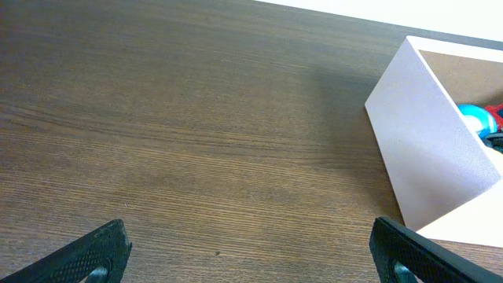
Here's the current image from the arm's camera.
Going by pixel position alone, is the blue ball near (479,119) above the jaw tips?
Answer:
Yes.
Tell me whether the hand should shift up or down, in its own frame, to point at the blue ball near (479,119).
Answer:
Go down.
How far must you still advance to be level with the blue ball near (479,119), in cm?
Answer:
18.7 centimeters more.
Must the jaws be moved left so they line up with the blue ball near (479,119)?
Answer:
no
